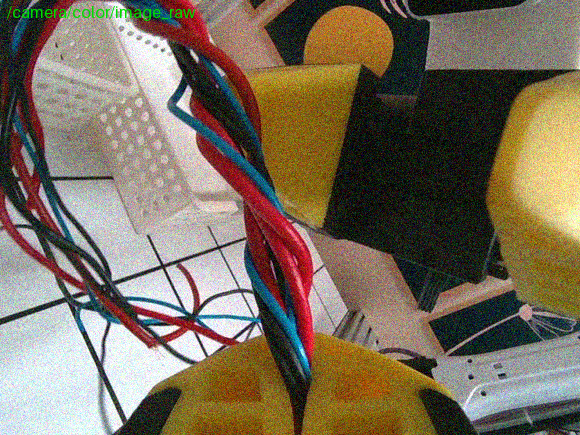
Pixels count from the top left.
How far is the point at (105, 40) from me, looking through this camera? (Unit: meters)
roughly 0.318 metres
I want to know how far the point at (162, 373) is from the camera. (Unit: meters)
roughly 0.294 metres
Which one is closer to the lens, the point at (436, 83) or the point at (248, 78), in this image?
the point at (248, 78)
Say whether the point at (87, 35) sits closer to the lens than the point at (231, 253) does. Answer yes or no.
yes
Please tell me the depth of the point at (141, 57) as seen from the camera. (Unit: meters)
roughly 0.484 metres
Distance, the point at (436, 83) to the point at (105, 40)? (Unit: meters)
roughly 0.311 metres
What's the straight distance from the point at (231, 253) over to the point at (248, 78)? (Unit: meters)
roughly 0.383 metres
